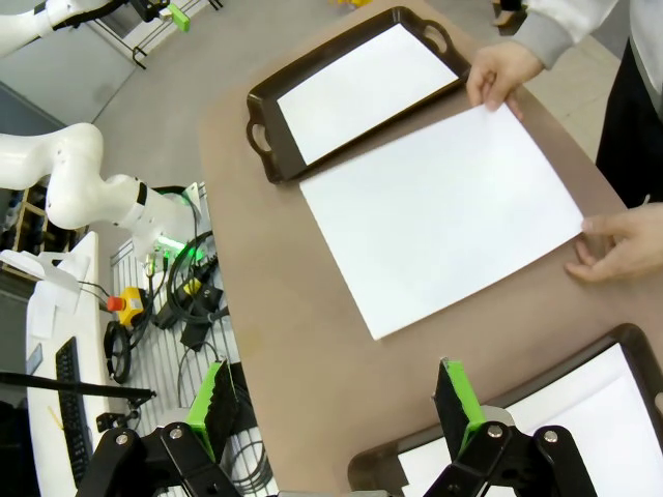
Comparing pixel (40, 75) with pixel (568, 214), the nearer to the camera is pixel (568, 214).
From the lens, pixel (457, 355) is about 0.427m away.
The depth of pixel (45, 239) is 2.469m.
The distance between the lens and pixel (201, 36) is 2.885m.
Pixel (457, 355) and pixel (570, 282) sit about 0.168m from each other.
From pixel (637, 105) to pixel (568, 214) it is 0.275m.
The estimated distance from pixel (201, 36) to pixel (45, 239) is 2.274m.
